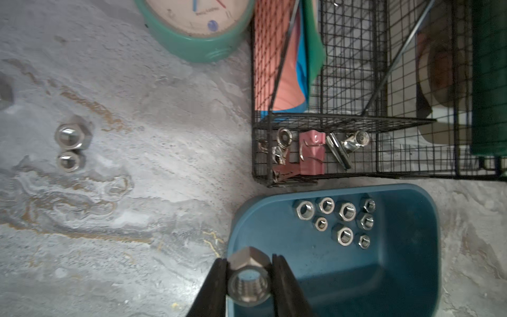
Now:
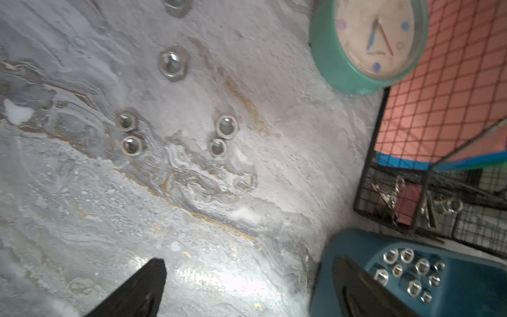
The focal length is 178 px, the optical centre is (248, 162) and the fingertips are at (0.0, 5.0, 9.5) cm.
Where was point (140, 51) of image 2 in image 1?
out of view
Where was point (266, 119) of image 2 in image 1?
[122, 116]
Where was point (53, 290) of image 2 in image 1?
out of view
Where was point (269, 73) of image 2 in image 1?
[109, 68]
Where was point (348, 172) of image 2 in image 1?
[236, 141]
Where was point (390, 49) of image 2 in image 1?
[220, 2]
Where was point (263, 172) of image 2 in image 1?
[137, 170]
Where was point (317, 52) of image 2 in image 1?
[153, 31]
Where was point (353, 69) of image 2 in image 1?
[183, 37]
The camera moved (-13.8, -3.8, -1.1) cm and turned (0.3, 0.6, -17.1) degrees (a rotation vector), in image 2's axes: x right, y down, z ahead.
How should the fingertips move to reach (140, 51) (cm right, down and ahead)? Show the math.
Match in image 1: out of view, so can't triangulate
Depth by eye ≈ 17.1 cm
Right of the camera ≈ -10.4 cm
Down from the camera ≈ -10.0 cm
Offset = (right, down, depth) − fingertips = (-10.4, -10.0, 17.1) − (0.0, 5.0, 9.5) = (-10.4, -15.0, 7.6) cm
Would closing now pinch that exact spot? no
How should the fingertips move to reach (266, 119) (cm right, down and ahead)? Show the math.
Match in image 1: (122, 116)
Lens distortion: small
Without the rotation = (122, 116) rotated by (-0.3, -0.6, 17.1) degrees = (139, 81)
Disparity in x = 139 − 266 = -127 px
Pixels from centre = 139 − 248 = -109 px
Depth = (focal length × move right − pixels from centre × move ahead) / disparity = (178 × (-13.8) − (-109) × (-1.1)) / (-127) = (-2456.4 − 119.9) / (-127) = -2576.3 / (-127) = 20.3 cm
Right of the camera ≈ 2.0 cm
Down from the camera ≈ -4.5 cm
Offset = (right, down, depth) − fingertips = (2.0, -4.5, 20.3) − (0.0, 5.0, 9.5) = (2.0, -9.5, 10.8) cm
Would closing now pinch that exact spot? no
